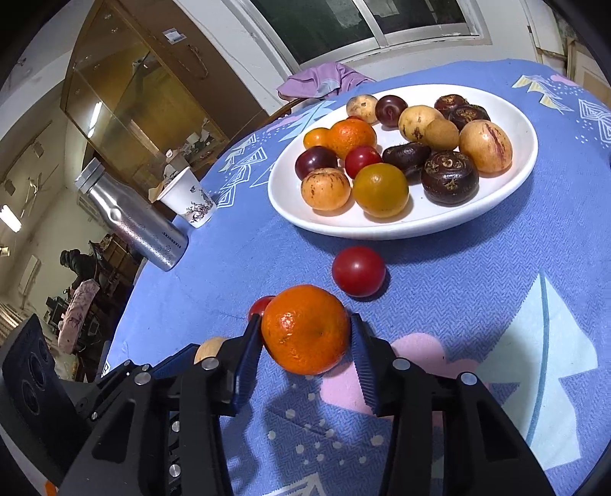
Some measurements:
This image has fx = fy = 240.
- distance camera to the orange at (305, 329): 3.9 in
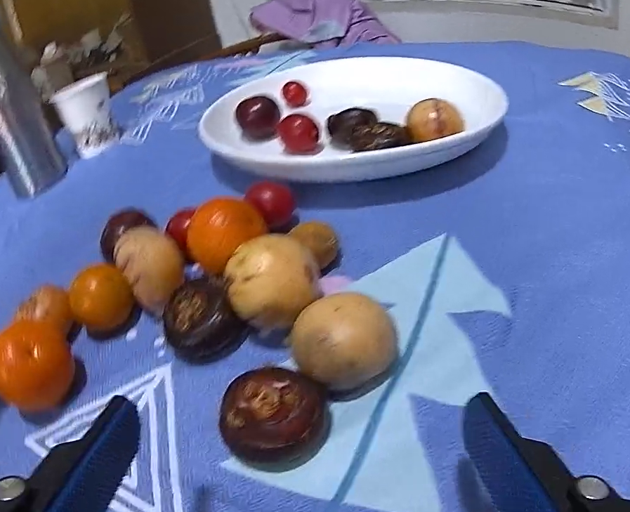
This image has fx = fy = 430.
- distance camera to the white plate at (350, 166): 10.1 in
